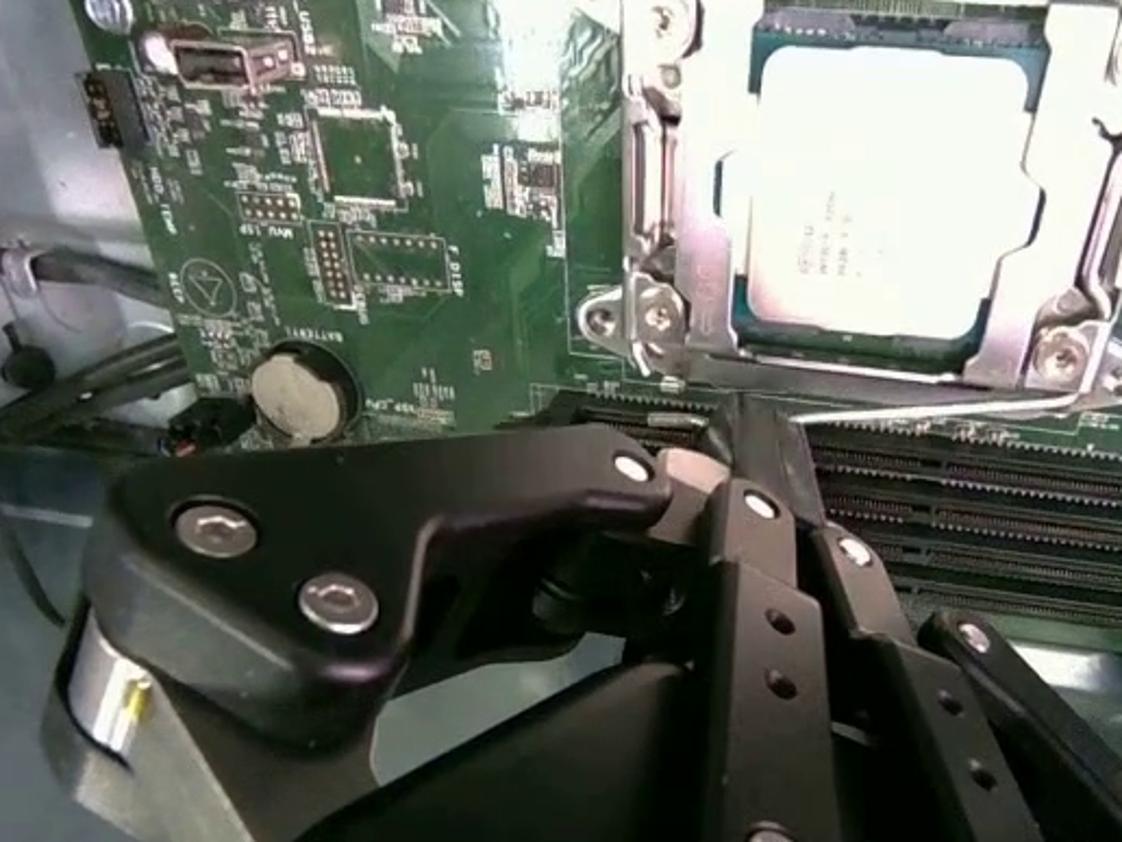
- Do you know how wide the cpu located at [886, 188] is in centimetres?
- 4.4 cm
- Distance, the cpu located at [886, 188] to the motherboard located at [433, 205] in centimetres?
- 8.2 cm
